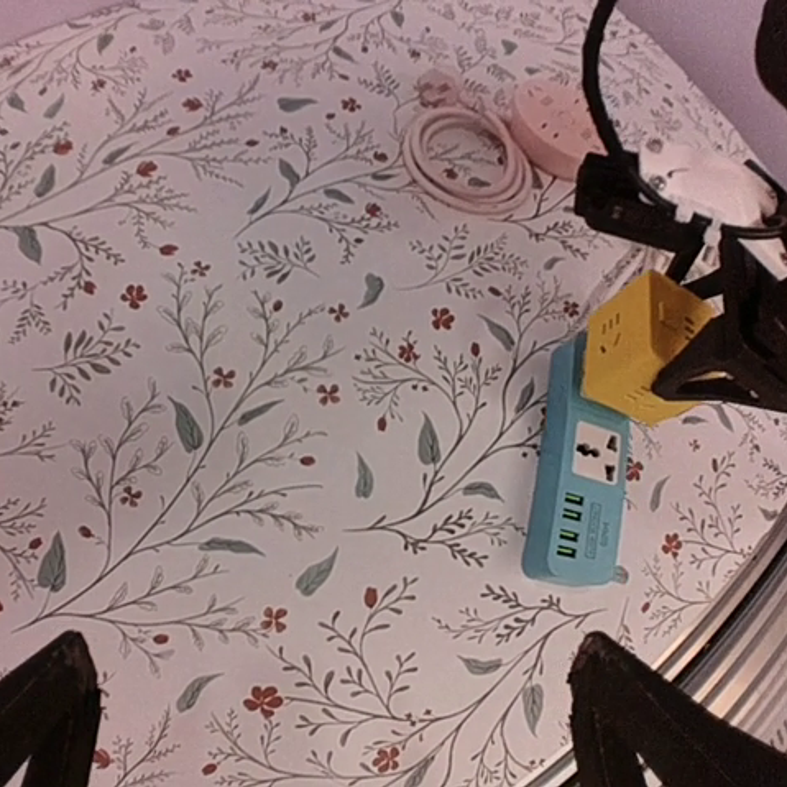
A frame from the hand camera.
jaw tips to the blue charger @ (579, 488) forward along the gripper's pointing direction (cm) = 18.5
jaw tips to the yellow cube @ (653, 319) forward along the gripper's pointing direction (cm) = 18.5
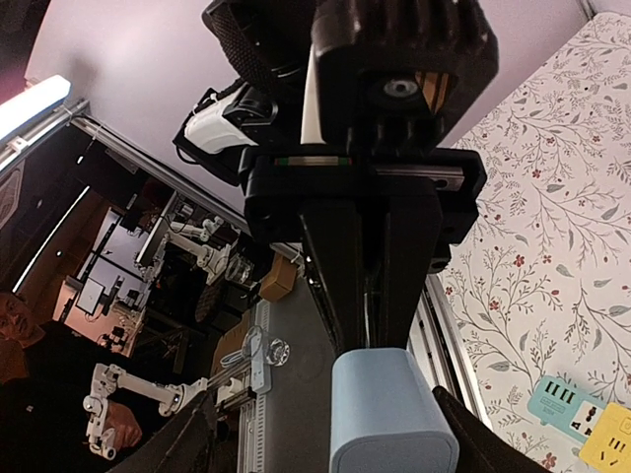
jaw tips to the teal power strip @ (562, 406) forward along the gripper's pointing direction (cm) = 10.0
